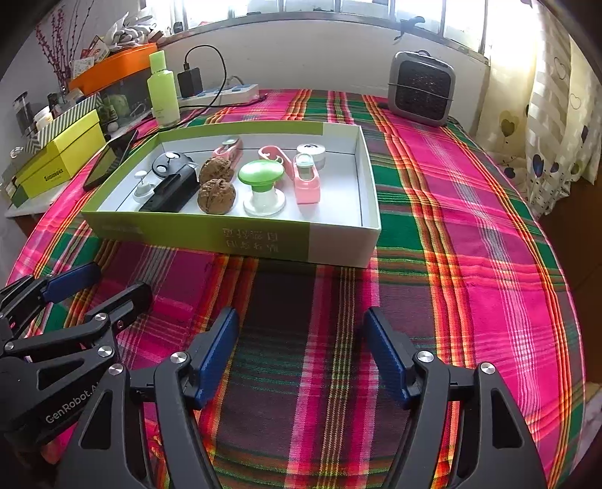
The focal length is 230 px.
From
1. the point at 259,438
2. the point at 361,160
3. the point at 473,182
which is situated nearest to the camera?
the point at 259,438

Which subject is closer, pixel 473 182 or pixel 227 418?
pixel 227 418

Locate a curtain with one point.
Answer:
(557, 113)

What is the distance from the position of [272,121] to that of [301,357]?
0.702 ft

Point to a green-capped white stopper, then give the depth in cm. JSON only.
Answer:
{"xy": [262, 179], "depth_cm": 15.0}

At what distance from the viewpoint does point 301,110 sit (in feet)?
1.088

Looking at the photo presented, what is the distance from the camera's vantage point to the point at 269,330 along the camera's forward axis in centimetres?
12.0

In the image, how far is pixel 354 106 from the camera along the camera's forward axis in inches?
14.12

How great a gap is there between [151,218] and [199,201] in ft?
0.134

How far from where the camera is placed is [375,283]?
13.6 cm

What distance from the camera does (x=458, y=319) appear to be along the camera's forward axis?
0.117 meters

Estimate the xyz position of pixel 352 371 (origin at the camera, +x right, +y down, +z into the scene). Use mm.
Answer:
(27, 60, 105)

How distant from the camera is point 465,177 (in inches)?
8.65

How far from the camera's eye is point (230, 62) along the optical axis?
1.483 feet

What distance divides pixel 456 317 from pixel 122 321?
0.644 feet

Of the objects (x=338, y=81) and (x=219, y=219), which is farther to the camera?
(x=338, y=81)

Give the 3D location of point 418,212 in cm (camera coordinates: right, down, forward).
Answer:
(10.0, -3.4, 17.5)

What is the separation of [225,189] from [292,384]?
0.448ft

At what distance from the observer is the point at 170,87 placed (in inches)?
11.11

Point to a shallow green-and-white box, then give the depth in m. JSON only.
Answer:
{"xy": [339, 245], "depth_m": 0.126}
